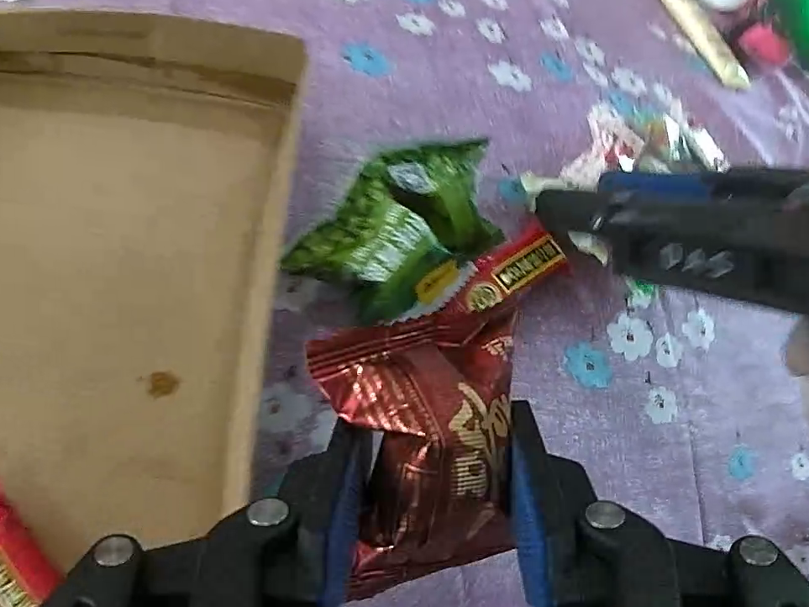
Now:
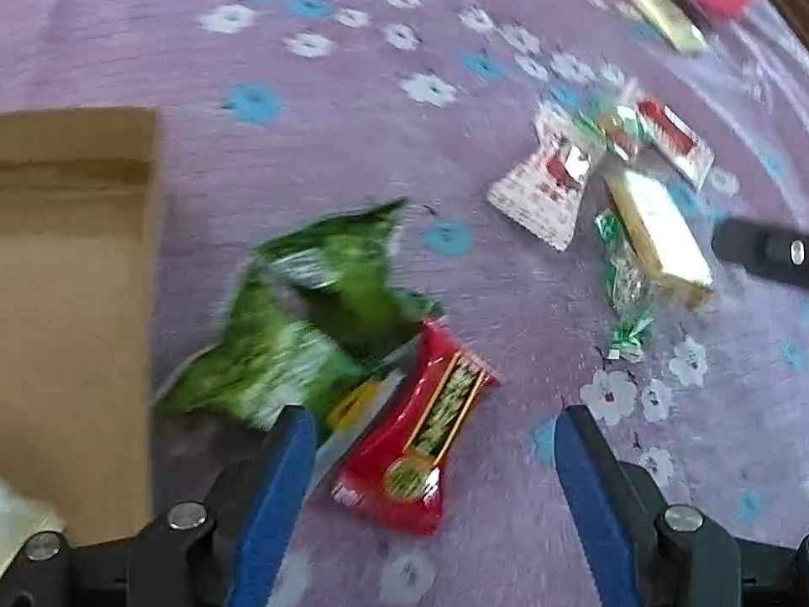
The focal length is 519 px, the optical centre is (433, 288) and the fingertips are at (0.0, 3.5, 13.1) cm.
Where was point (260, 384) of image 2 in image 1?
[370, 246]
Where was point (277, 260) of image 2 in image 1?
[387, 166]
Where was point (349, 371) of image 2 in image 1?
[438, 247]
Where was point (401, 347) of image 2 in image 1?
[476, 252]
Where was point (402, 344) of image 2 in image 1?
[477, 249]
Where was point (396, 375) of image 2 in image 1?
[470, 266]
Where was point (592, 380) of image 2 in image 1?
[617, 321]
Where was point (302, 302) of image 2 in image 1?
[405, 200]
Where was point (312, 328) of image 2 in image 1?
[412, 212]
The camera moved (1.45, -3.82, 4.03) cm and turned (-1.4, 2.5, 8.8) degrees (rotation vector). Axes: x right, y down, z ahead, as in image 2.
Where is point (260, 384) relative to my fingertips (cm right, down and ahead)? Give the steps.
In image 1: (370, 246)
Lens distortion: small
With the camera's turn undone = (370, 246) rotated by (1.4, -2.5, -8.8) degrees = (340, 245)
Parallax in y = 245 - 384 = -139 px
Pixels from centre = 245 - 288 = -43 px
Depth = (focal length * move down - pixels from centre * move ahead) / parallax = (519 * (-3.82) - (-43) * 4.03) / (-139) = (-1982.58 - (-173.29)) / (-139) = -1809.29 / (-139) = 13.0 cm
Right of the camera ≈ -4.6 cm
Down from the camera ≈ 2.5 cm
From the fingertips = (right, down, depth) - fingertips = (-4.6, 2.5, 13.0) - (0.0, 3.5, 13.1) = (-4.6, -1.0, -0.1) cm
Between the fingers? maybe
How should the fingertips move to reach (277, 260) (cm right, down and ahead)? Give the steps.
In image 1: (387, 166)
Lens distortion: small
With the camera's turn undone = (387, 166) rotated by (1.4, -2.5, -8.8) degrees = (344, 162)
Parallax in y = 162 - 260 = -98 px
Pixels from centre = 162 - 288 = -126 px
Depth = (focal length * move down - pixels from centre * move ahead) / parallax = (519 * (-3.82) - (-126) * 4.03) / (-98) = (-1982.58 - (-507.78)) / (-98) = -1474.8 / (-98) = 15.0 cm
Right of the camera ≈ -4.7 cm
Down from the camera ≈ -0.8 cm
From the fingertips = (right, down, depth) - fingertips = (-4.7, -0.8, 15.0) - (0.0, 3.5, 13.1) = (-4.7, -4.3, 1.9) cm
Between the fingers? no
